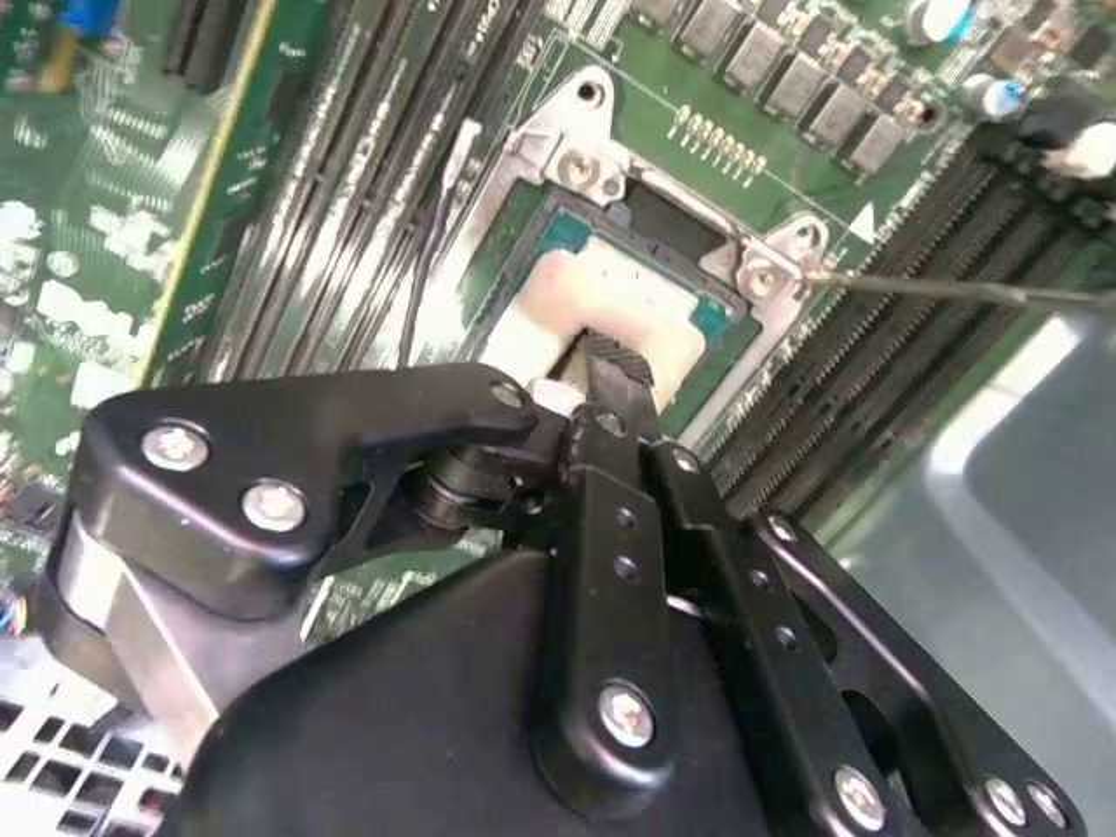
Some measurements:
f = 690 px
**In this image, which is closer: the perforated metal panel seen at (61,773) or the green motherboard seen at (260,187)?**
The green motherboard

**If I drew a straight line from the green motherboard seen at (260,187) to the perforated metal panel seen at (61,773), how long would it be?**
About 21.0 centimeters

